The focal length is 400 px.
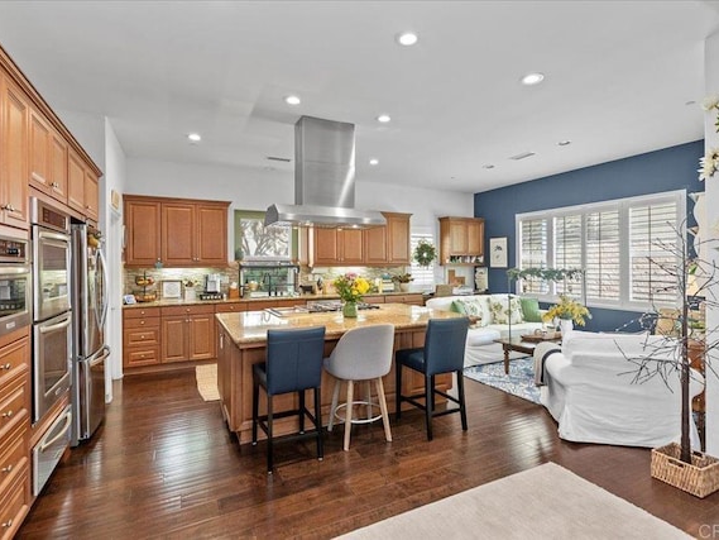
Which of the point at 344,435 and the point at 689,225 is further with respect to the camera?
the point at 689,225

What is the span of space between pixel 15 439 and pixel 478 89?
4.05 m

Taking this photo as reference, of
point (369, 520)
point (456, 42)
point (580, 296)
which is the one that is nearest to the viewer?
point (369, 520)

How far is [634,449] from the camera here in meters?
3.06

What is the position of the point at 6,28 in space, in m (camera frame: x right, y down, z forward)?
(-2.31, -1.58, 2.62)

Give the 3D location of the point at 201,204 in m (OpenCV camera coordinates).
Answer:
(-2.35, -0.98, 5.94)

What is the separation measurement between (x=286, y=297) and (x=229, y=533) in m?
4.10

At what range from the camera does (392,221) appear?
7.44 metres

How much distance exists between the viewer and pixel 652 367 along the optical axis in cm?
302

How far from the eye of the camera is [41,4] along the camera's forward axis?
2397 millimetres

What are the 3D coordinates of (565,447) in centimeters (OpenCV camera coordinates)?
(161, 138, 312)

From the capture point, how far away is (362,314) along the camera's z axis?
163 inches

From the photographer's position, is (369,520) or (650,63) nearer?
(369,520)

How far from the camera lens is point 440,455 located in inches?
118

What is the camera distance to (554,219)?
6944 millimetres

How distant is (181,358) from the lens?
17.9ft

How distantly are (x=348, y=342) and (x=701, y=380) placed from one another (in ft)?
9.01

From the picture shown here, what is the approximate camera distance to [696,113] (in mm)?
4112

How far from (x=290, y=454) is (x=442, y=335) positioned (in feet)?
4.95

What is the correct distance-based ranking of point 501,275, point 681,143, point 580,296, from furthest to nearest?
point 501,275, point 580,296, point 681,143

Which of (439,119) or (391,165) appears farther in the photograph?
(391,165)

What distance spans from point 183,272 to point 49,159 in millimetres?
3627

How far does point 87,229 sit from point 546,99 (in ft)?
13.8
